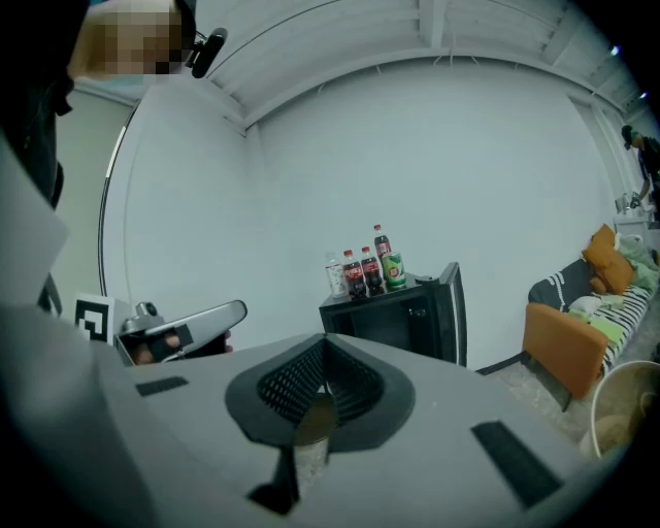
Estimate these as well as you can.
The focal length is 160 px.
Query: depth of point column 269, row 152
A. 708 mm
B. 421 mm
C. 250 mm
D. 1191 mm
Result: D. 1191 mm
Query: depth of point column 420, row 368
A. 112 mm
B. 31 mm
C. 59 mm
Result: C. 59 mm
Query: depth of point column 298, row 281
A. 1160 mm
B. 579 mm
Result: A. 1160 mm
